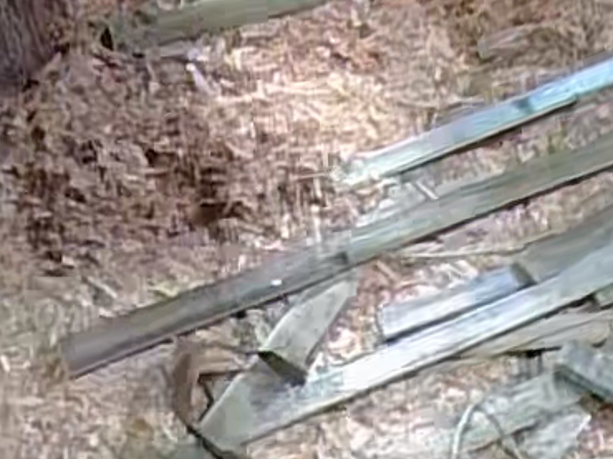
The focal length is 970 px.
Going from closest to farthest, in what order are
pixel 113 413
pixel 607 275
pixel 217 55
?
pixel 113 413
pixel 607 275
pixel 217 55

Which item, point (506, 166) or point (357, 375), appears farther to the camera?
point (506, 166)

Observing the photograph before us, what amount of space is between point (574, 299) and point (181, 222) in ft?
0.798

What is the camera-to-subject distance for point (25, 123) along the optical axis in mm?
614

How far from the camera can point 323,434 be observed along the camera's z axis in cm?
53.8

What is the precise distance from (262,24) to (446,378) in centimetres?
28.2

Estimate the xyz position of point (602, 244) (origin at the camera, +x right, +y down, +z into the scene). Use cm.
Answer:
(18.7, 1.0, 60.5)

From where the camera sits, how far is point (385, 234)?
2.000 feet

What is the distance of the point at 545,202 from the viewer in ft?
2.089

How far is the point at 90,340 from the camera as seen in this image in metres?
0.554

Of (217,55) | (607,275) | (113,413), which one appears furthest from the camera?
(217,55)

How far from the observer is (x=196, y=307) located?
1.851 feet

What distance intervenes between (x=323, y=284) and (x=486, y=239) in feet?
0.368

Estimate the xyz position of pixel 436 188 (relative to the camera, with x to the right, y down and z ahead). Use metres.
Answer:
(0.086, -0.027, 0.640)

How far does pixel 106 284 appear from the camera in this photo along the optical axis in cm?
56.8

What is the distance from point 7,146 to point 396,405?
0.286 metres

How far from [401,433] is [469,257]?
125mm

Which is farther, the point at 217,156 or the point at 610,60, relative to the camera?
the point at 610,60

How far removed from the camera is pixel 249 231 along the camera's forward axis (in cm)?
60.5

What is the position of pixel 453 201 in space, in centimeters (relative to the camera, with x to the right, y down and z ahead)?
(9.6, -1.8, 62.9)

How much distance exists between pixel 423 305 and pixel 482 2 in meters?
0.274

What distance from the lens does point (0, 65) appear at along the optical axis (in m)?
0.618

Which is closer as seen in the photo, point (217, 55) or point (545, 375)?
point (545, 375)
